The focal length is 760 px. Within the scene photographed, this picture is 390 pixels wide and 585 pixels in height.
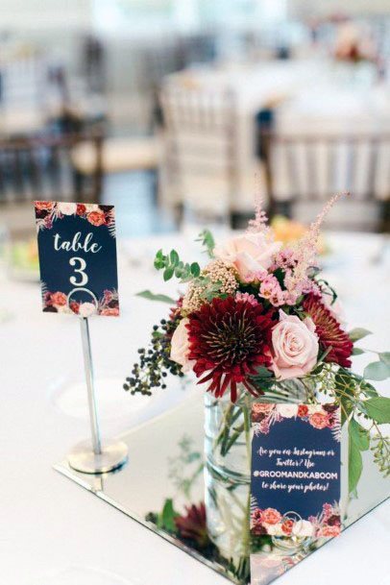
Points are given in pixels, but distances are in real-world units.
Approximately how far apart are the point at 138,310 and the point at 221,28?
616 cm

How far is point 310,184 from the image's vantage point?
279 centimetres

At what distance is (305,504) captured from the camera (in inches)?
37.2

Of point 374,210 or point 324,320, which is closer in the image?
point 324,320

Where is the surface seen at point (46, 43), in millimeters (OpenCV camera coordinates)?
(-1378, -2310, 7082)

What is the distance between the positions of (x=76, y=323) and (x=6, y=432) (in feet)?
1.49

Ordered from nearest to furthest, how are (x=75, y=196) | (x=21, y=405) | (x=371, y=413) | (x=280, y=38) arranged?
(x=371, y=413) < (x=21, y=405) < (x=75, y=196) < (x=280, y=38)

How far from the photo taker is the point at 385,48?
6176mm

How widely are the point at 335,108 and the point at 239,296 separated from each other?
10.2ft

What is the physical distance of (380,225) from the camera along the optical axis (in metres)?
3.21

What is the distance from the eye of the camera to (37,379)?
1.42 metres

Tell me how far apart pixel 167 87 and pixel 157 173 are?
85 cm

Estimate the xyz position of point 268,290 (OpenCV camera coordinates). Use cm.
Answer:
(9, 0, 90)

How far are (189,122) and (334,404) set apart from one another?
10.0 ft

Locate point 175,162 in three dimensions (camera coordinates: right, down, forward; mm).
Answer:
(-101, -668, 3930)

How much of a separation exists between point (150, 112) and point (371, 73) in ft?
10.2

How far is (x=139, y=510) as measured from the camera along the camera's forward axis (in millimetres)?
1030

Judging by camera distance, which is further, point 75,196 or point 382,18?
point 382,18

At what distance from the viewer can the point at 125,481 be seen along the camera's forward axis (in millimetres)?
1103

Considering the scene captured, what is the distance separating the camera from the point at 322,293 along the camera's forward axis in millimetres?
987

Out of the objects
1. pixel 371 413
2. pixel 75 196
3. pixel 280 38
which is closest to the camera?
pixel 371 413

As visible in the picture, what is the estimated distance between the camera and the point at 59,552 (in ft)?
3.13

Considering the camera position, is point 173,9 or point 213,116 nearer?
point 213,116
